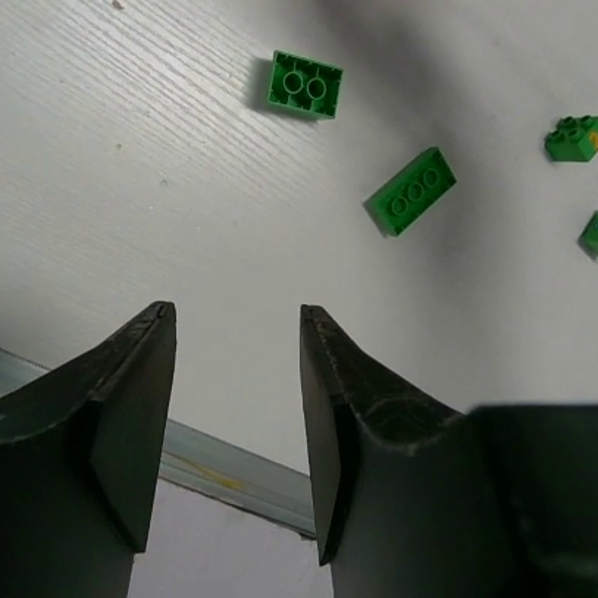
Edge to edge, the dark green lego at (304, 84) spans 45 millimeters.
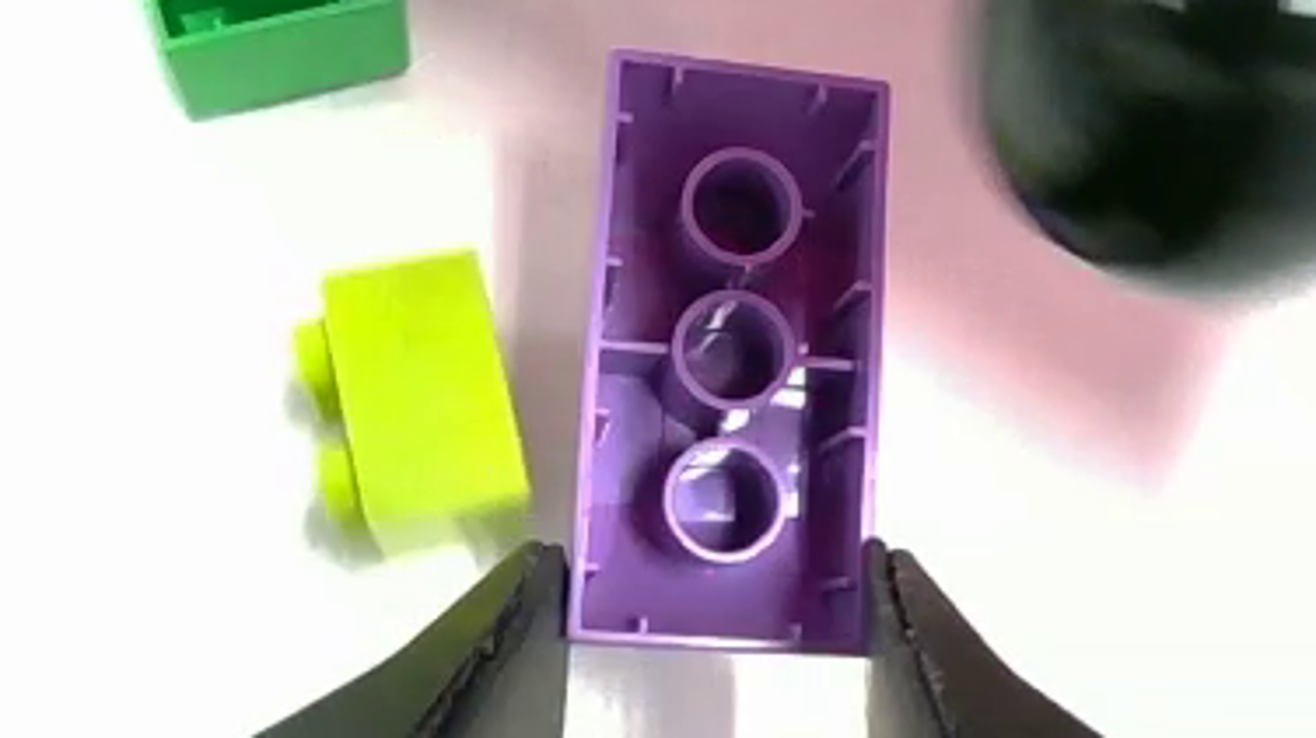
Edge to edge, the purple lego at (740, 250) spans 31 millimeters.
